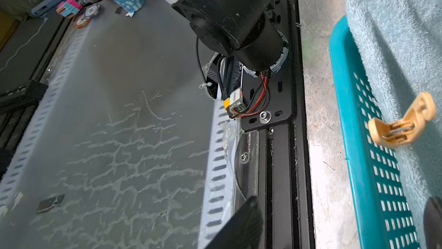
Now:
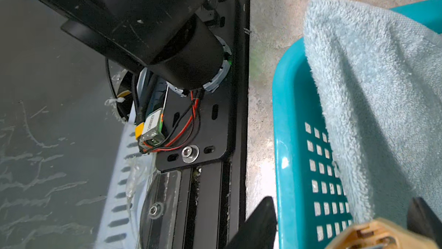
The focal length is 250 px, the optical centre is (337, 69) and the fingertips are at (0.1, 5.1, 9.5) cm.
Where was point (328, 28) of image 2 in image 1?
[362, 5]
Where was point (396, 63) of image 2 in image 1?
[414, 24]
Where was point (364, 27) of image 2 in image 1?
[388, 1]
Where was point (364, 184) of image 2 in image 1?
[393, 101]
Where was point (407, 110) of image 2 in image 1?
[426, 59]
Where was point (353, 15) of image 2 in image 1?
out of view
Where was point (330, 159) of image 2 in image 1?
[370, 92]
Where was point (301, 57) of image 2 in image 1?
[346, 28]
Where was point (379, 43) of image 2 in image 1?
[400, 11]
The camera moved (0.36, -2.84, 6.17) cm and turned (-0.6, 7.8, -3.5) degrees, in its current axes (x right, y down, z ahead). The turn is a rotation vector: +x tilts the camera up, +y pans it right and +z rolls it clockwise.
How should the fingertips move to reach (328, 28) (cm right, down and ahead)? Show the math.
Same point in image 1: (362, 5)
Lens distortion: small, but non-square pixels can throw off triangulation
Depth ≈ 14.4 cm
Right of the camera ≈ -0.5 cm
Down from the camera ≈ -2.2 cm
Offset = (right, down, depth) − fingertips = (-0.5, -2.2, 14.4) − (0.1, 5.1, 9.5) = (-0.6, -7.3, 4.9) cm
Would closing now pinch that exact spot? no
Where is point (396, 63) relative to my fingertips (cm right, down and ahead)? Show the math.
Same point in image 1: (414, 24)
Lens distortion: small, but non-square pixels can throw off triangulation
Depth ≈ 15.6 cm
Right of the camera = (x − centre x) × depth ÷ focal length = (396 − 337) × 15.6 ÷ 250 = 3.7 cm
Down from the camera = (y − centre y) × depth ÷ focal length = (63 − 69) × 15.6 ÷ 250 = -0.4 cm
Offset = (right, down, depth) − fingertips = (3.7, -0.4, 15.6) − (0.1, 5.1, 9.5) = (3.6, -5.5, 6.1) cm
Would closing now pinch that exact spot? no
